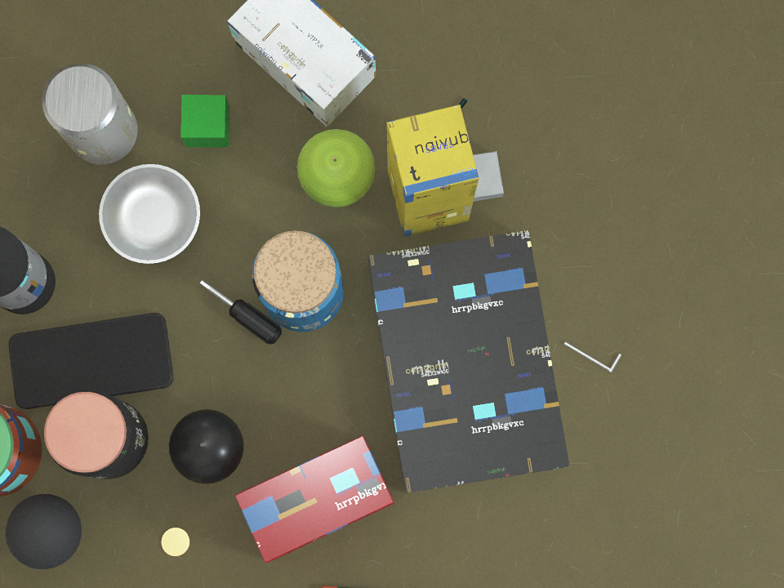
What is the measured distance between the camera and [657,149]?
155.4 centimetres

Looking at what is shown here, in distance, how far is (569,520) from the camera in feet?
4.945

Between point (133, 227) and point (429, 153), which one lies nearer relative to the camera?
point (429, 153)

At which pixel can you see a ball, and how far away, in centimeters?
(206, 446), 145.0 centimeters

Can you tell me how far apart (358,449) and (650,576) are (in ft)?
0.972

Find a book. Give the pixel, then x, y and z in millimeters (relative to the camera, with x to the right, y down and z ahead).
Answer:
(467, 362), at (68, 62, 1496)

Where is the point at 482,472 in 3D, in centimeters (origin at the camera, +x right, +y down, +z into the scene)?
(8.1, 16.0, 148.2)

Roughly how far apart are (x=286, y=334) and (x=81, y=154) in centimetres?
25.0

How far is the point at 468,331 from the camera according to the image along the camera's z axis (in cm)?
150.0

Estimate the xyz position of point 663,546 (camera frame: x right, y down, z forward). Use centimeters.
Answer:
(24.7, 23.0, 150.4)

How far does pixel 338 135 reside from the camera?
149.8 cm

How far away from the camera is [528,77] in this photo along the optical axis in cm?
156.3

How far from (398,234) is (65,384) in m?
0.336

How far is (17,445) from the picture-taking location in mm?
1418

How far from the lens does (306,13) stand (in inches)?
59.04

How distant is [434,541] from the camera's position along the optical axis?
1.505m

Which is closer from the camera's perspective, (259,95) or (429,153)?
(429,153)

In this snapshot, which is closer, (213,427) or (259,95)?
(213,427)

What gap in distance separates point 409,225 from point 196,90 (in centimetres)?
25.0
